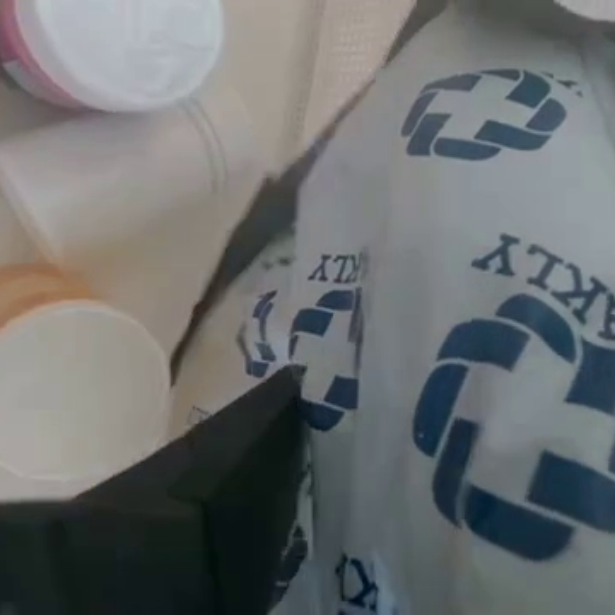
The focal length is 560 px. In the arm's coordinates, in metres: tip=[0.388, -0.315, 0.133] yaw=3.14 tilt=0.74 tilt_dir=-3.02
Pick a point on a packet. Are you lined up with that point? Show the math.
Packet: at (550, 393)
Spot straight below the gripper: (146, 286)
Gap right in the picture ≈ -0.014 m (as if seen from straight overhead; perspective puts the point's pixel right of the landing spot)
Gap up in the picture ≈ 0.018 m (as if seen from straight overhead; perspective puts the point's pixel below the landing spot)
Picture right, in the arm's axes = (cos(yaw), sin(yaw)) = (cos(3.14), sin(3.14)) = (-1.000, 0.002)
Picture up, in the arm's axes = (-sin(yaw), cos(yaw)) = (-0.002, -1.000)
Move = gap right × picture right + gap up × picture up = -0.014 × (-1.000, 0.002) + 0.018 × (-0.002, -1.000) = (0.014, -0.018) m
Goal = tip + move = (0.388, -0.315) + (0.014, -0.018) = (0.402, -0.333) m
Distance to move = √(0.014² + (-0.018)²) = 0.023 m
Lined up (within 0.02 m)? 0.023 ≥ 0.02, so no
